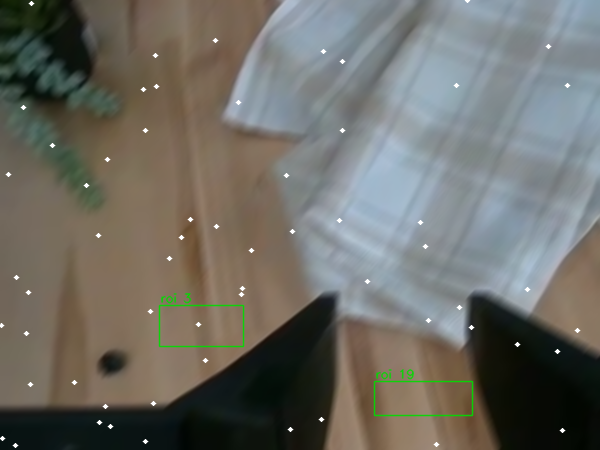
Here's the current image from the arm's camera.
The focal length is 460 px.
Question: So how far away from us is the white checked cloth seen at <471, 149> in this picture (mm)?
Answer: 267

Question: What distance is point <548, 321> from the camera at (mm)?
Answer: 248

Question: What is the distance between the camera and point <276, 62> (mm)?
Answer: 341

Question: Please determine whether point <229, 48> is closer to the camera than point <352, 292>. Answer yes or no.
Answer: No.

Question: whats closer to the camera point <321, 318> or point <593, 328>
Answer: point <321, 318>

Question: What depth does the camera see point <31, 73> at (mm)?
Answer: 355

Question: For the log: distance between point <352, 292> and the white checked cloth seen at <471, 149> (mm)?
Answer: 114

